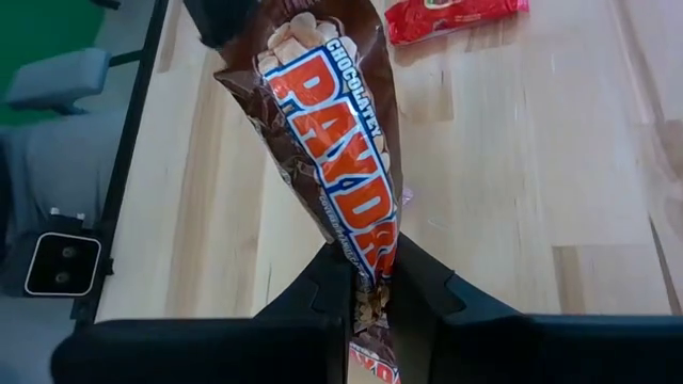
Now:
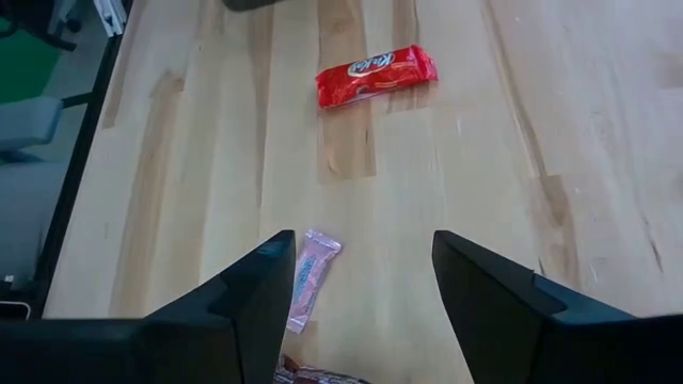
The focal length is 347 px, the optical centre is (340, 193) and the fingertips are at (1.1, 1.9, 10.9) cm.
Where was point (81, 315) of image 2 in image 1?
[146, 254]
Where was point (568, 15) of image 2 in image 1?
out of view
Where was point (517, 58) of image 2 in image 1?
out of view
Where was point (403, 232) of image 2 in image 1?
[484, 181]
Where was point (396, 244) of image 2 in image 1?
[475, 194]
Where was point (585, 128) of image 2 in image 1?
out of view
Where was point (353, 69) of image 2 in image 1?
[431, 1]
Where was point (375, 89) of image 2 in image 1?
[454, 23]
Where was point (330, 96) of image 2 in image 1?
[402, 32]
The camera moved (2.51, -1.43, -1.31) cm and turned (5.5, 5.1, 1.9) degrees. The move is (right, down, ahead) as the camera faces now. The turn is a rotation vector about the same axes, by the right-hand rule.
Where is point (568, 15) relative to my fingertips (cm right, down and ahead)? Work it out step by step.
In image 1: out of view, so can't triangulate
Depth ≈ 24.4 cm
Right of the camera ≈ 16.2 cm
Down from the camera ≈ -12.7 cm
Offset = (right, down, depth) − fingertips = (16.2, -12.7, 24.4) − (1.1, 1.9, 10.9) = (15.1, -14.6, 13.5) cm
Would closing now pinch that exact spot? no
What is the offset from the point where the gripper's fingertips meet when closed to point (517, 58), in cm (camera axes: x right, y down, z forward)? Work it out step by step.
In image 1: out of view, so can't triangulate
Depth ≈ 24.2 cm
Right of the camera ≈ 12.4 cm
Down from the camera ≈ -9.6 cm
Offset = (right, down, depth) − fingertips = (12.4, -9.6, 24.2) − (1.1, 1.9, 10.9) = (11.3, -11.5, 13.3) cm
Would closing now pinch that exact spot? no
